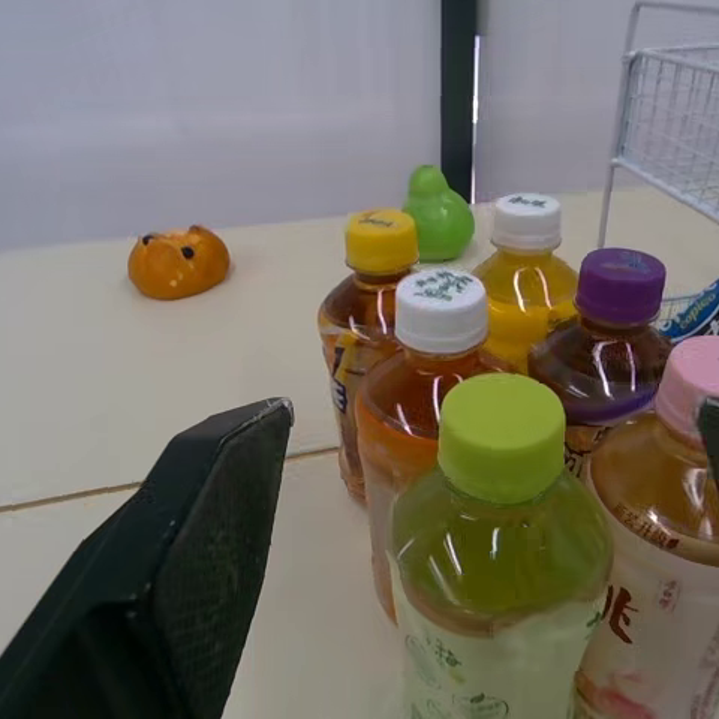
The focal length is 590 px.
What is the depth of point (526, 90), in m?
0.771
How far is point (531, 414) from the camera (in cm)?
14.3
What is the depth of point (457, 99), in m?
0.757
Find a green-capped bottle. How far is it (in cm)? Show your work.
Position in the image: (501, 586)
Endpoints: (390, 545), (611, 545)
Size in pixels = 611 − 390 = 221 px
Physical size ≈ 5.7 cm
Depth = focal length × physical size / size in pixels = 590 × 5.7 / 221 = 15.2 cm
